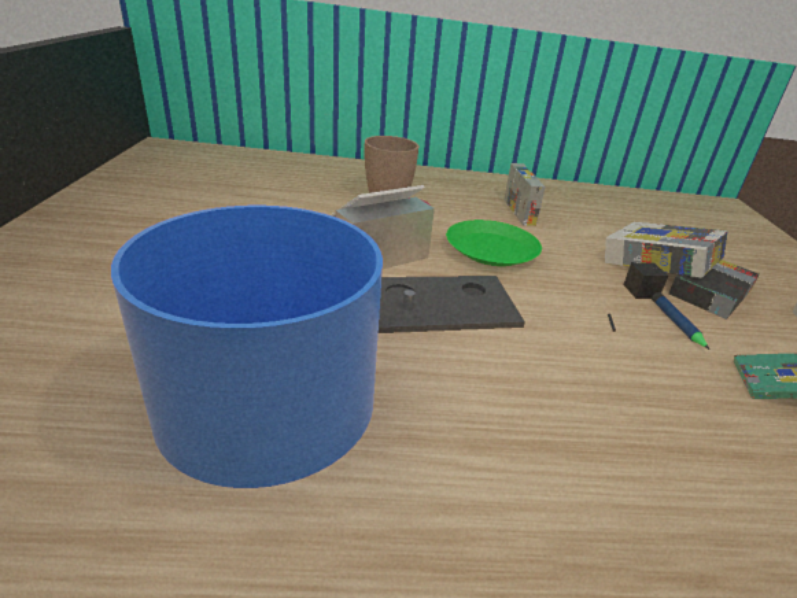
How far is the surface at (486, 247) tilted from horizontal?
0°
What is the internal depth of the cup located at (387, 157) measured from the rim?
85 mm
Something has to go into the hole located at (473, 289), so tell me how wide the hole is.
28 mm
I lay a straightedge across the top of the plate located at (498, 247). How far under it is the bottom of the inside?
13 mm
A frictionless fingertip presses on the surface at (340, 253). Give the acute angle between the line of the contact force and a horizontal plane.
0°
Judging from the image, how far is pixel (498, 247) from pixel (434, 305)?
191 mm
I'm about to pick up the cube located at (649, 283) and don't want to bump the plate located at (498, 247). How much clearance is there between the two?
112 mm
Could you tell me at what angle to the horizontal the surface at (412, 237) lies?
90°
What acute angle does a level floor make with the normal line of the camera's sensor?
32°
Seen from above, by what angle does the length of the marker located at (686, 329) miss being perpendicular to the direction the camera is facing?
83°
